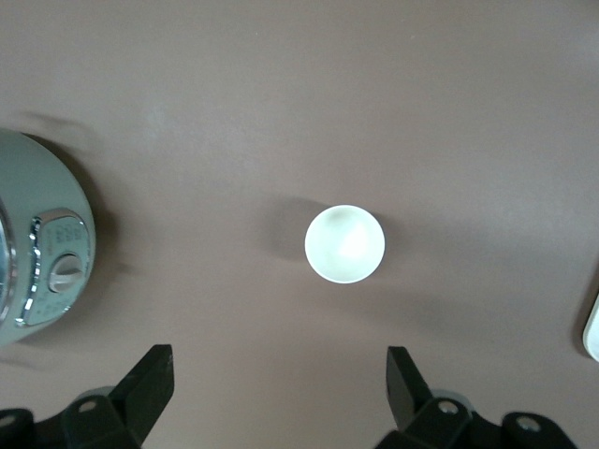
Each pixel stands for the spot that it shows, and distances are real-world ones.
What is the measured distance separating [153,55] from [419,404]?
44.8cm

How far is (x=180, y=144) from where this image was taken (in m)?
0.429

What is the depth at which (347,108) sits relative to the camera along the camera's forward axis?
416 millimetres

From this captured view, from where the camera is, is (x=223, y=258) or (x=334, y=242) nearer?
(x=334, y=242)

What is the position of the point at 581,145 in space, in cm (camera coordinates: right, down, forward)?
(32.0, -9.5, 41.2)

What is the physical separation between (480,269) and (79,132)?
509 millimetres

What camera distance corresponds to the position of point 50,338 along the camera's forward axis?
1.530ft

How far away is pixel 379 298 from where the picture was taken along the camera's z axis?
44.3 centimetres

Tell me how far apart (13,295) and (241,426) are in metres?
0.306

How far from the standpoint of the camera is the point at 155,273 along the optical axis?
0.450 m

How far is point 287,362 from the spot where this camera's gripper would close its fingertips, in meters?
0.312

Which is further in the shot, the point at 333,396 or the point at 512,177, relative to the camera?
the point at 333,396

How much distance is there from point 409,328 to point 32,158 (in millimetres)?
461

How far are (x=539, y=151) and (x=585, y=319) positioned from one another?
213 mm

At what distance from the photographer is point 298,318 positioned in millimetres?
450

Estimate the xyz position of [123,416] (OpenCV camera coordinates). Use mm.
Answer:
(-56, 58, 111)

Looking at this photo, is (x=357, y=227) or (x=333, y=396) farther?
(x=333, y=396)

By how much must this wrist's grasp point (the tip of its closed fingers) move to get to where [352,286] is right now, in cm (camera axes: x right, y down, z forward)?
(7.1, 0.9, 27.8)

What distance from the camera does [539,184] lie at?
0.419m

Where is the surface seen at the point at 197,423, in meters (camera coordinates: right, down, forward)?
(-0.139, 0.256, 0.473)

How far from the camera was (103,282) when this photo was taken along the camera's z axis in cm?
45.4

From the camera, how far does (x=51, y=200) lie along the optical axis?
0.360 metres

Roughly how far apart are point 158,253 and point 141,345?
12.3 cm

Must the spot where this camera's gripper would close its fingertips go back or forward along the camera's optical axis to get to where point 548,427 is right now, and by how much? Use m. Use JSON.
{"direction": "back", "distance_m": 0.070}

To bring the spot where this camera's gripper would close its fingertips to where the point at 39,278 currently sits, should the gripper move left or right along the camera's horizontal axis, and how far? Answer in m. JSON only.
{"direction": "left", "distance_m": 0.236}
